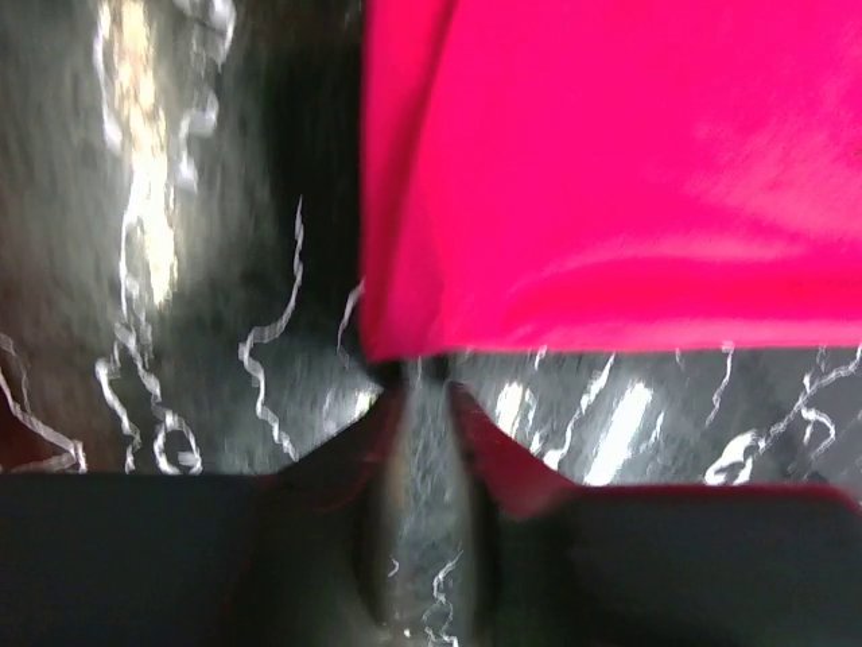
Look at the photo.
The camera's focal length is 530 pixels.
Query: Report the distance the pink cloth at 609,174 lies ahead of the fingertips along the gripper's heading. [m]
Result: 0.027 metres
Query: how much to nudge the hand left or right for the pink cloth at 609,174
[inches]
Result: right by 1.7 inches
